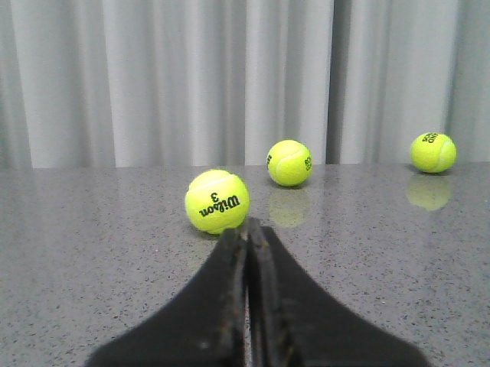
<question>How wide should I open the fingers to get around the ball at <217, 200>, in cm? Just the number.</question>
<answer>7</answer>
